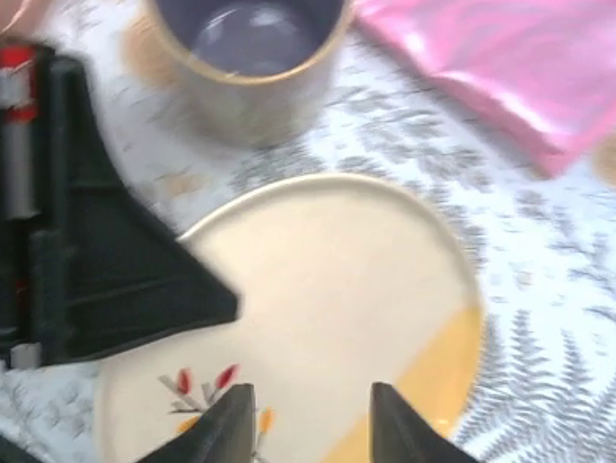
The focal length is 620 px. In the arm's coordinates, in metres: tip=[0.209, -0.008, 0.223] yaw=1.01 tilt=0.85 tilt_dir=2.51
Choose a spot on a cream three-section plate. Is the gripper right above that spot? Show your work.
Cream three-section plate: pixel (353, 277)
Going straight down, the gripper lands at: (293, 352)
Offset right in the picture ≈ 0.028 m
Offset up in the picture ≈ 0.036 m
Picture right, in the arm's axes = (cos(yaw), sin(yaw)) = (cos(1.01), sin(1.01)) = (0.532, 0.847)
Picture up, in the arm's axes = (-sin(yaw), cos(yaw)) = (-0.847, 0.532)
Move = offset right × picture right + offset up × picture up = 0.028 × (0.532, 0.847) + 0.036 × (-0.847, 0.532) = (-0.016, 0.043) m
New position = tip + move = (0.209, -0.008) + (-0.016, 0.043) = (0.193, 0.035) m
Length of the move = √((-0.016)² + 0.043²) = 0.046 m
Lined up (within 0.02 m)? 0.046 ≥ 0.02, so no
